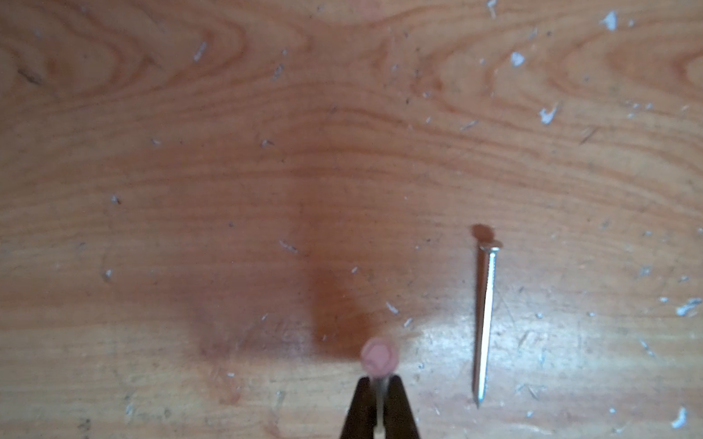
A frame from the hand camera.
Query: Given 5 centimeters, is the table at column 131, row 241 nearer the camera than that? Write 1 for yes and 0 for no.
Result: 0
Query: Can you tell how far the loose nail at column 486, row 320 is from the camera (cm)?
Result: 10.0 centimeters
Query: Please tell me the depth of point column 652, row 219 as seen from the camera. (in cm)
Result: 8.8 centimeters
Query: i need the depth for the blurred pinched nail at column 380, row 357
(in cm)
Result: 10.2 centimeters
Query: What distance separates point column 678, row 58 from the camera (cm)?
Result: 7.9 centimeters
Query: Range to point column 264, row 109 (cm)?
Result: 9.4 centimeters
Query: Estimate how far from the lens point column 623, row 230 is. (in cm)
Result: 9.0 centimeters
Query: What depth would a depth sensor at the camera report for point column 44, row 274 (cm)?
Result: 11.2 centimeters
